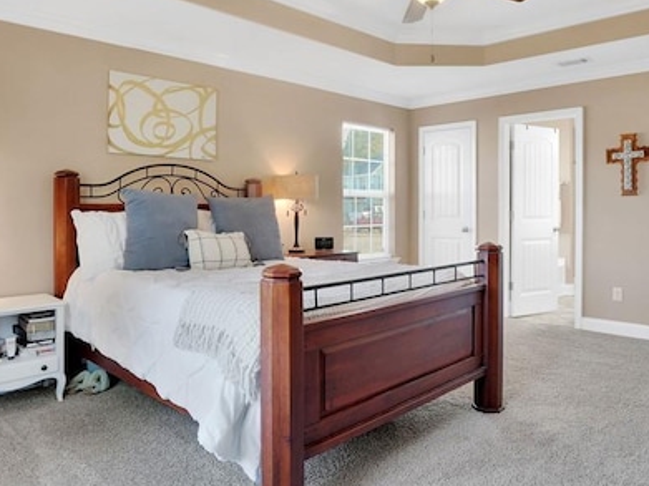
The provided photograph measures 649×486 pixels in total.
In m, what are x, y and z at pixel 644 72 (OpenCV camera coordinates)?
(2.74, -1.47, 4.58)

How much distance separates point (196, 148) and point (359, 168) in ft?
6.96

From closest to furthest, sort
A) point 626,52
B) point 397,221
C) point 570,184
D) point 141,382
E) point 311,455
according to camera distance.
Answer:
point 311,455, point 141,382, point 626,52, point 397,221, point 570,184

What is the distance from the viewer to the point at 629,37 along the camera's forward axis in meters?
3.98

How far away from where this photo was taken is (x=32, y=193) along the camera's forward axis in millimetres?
3477

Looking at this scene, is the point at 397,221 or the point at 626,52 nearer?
the point at 626,52

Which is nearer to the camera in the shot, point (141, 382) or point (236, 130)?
point (141, 382)

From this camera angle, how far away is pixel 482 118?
568cm

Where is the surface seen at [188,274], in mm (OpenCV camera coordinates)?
(-775, 174, 3111)

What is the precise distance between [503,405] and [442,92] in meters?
3.75

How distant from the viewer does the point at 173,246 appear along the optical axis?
3.39 metres

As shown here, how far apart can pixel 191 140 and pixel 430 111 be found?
300cm

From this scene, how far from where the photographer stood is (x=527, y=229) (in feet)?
18.7

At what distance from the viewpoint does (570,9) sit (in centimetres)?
412

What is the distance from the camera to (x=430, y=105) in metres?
6.09

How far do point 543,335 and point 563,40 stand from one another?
2.49 metres

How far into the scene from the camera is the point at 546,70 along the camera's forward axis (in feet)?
16.2

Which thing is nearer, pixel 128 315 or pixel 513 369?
pixel 128 315

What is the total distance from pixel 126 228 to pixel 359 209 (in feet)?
9.88

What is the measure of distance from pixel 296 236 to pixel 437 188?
77.5 inches

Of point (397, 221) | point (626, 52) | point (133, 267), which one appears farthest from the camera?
point (397, 221)

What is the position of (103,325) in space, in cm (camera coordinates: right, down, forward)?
(-121, 45, 302)

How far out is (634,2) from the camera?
3887mm
